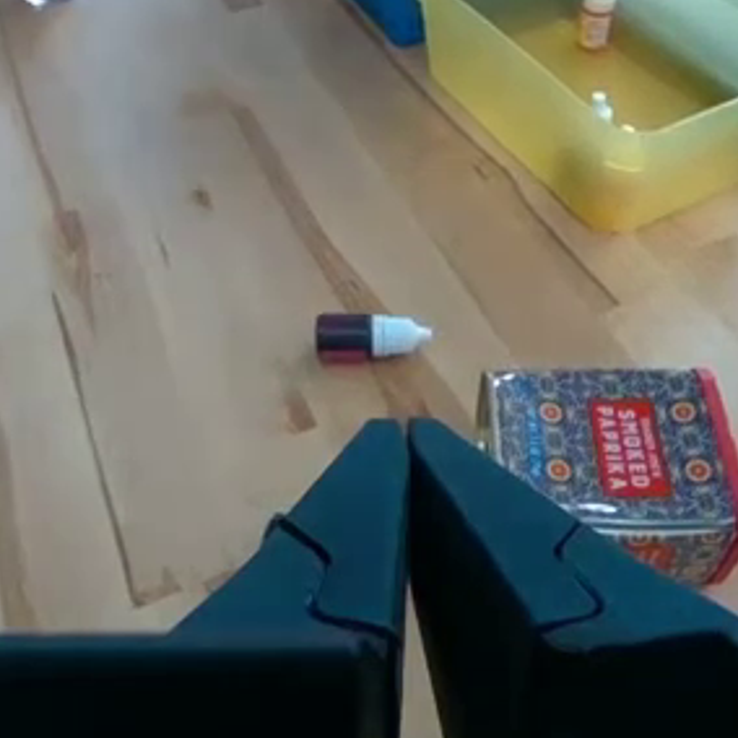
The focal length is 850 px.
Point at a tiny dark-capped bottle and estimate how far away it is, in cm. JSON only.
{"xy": [370, 336], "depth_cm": 35.2}
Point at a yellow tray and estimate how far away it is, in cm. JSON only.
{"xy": [630, 50], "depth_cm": 48.9}
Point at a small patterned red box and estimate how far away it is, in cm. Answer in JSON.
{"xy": [617, 469], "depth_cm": 27.3}
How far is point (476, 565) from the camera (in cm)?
7.6
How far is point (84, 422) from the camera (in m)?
0.351
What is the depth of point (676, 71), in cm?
46.9
